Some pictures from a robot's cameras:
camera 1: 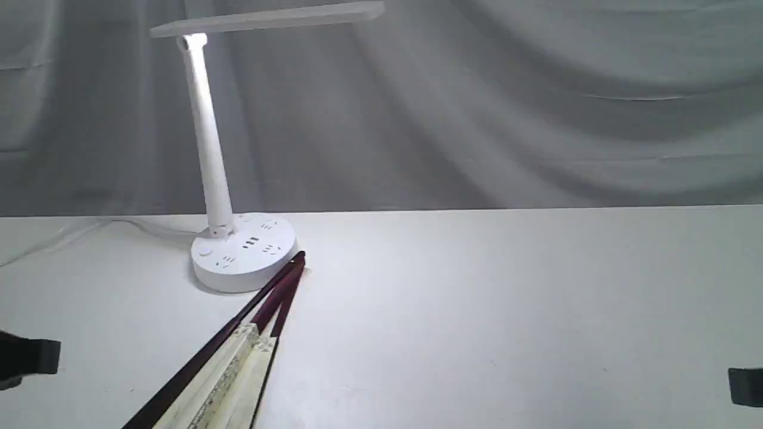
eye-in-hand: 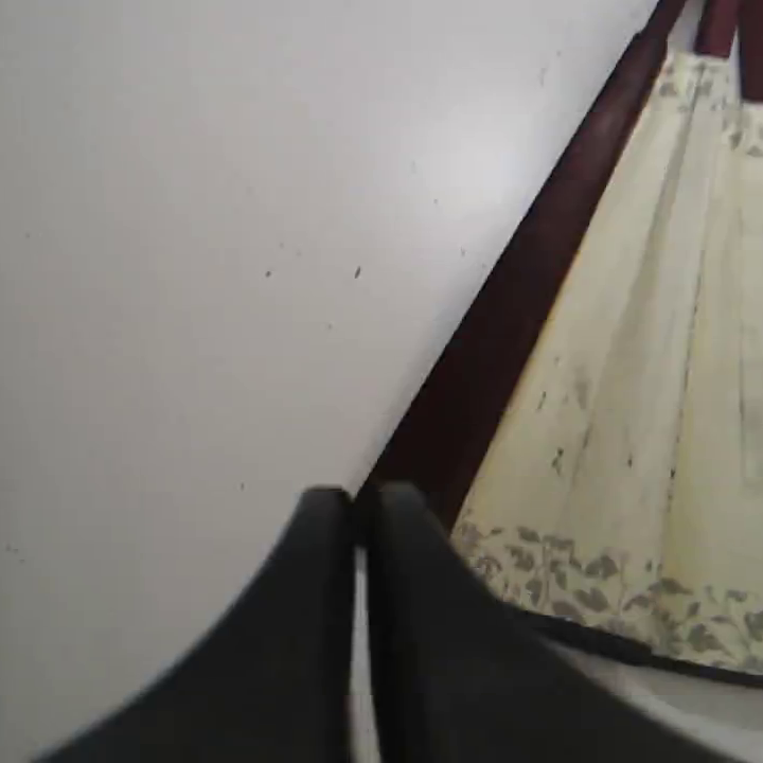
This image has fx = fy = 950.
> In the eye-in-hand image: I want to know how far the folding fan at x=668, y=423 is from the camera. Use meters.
about 0.298 meters
